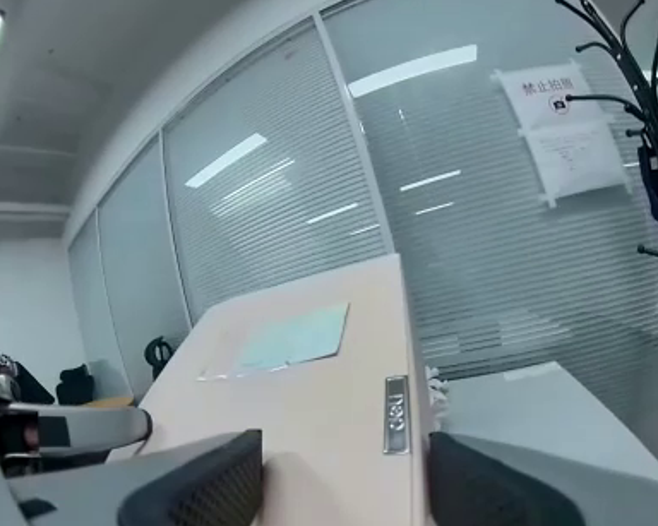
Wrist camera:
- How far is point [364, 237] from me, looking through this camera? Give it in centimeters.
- 88.7 centimeters
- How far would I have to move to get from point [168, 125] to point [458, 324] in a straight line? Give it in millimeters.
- 1838 millimeters
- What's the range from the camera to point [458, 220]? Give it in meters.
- 0.761 meters
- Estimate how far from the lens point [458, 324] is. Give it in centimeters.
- 75.2 centimeters
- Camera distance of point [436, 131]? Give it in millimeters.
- 789 millimeters
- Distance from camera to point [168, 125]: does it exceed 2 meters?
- No
